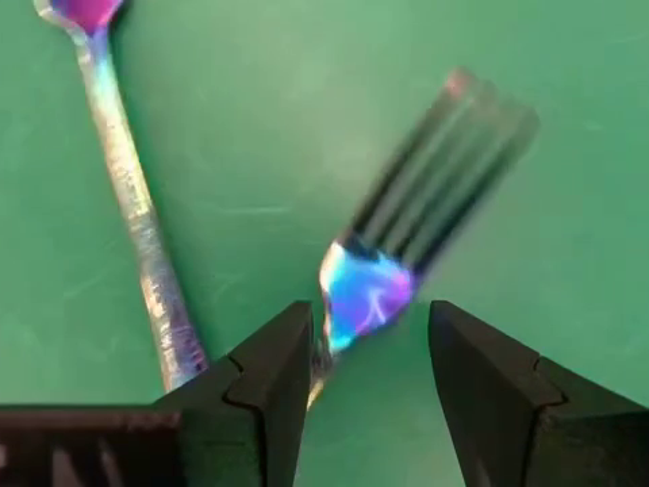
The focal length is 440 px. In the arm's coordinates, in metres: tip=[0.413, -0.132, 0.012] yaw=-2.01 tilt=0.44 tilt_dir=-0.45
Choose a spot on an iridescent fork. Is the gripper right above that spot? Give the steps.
Iridescent fork: at (361, 294)
Spot straight below the gripper: (364, 315)
Gap right in the picture ≈ -0.002 m
Gap up in the picture ≈ 0.006 m
Picture right, in the arm's axes = (cos(yaw), sin(yaw)) = (cos(-2.01), sin(-2.01)) = (-0.425, -0.905)
Picture up, in the arm's axes = (-sin(yaw), cos(yaw)) = (0.905, -0.425)
Move = gap right * picture right + gap up * picture up = -0.002 * (-0.425, -0.905) + 0.006 * (0.905, -0.425) = (0.006, -0.001) m
New position = tip + move = (0.413, -0.132) + (0.006, -0.001) = (0.419, -0.133) m
Length of the move = sqrt(0.006^2 + (-0.001)^2) = 0.006 m
Lined up (within 0.02 m)? 0.006 < 0.02, so yes
